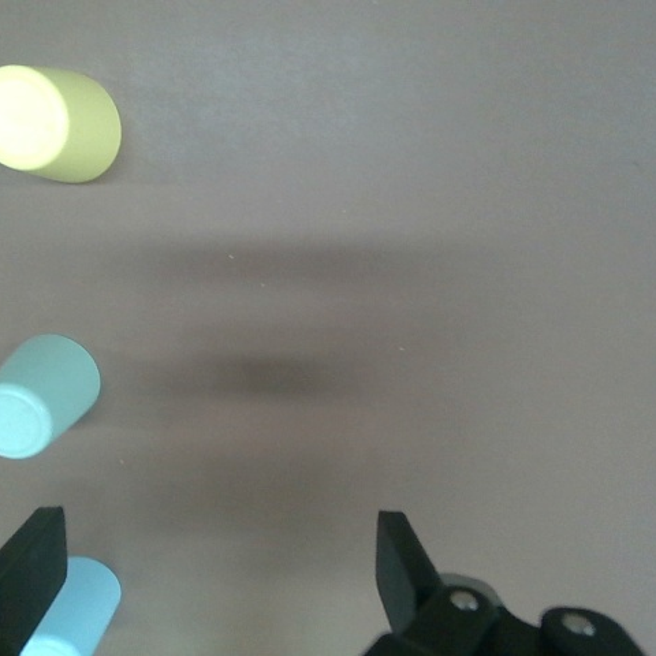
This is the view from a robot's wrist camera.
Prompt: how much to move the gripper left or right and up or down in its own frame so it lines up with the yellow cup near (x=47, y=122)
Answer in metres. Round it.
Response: 0.11 metres to the left and 0.16 metres up

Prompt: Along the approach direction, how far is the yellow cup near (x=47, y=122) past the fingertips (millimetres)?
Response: approximately 155 millimetres

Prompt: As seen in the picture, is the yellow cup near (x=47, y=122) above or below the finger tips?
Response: above

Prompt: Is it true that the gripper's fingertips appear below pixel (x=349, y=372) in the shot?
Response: yes

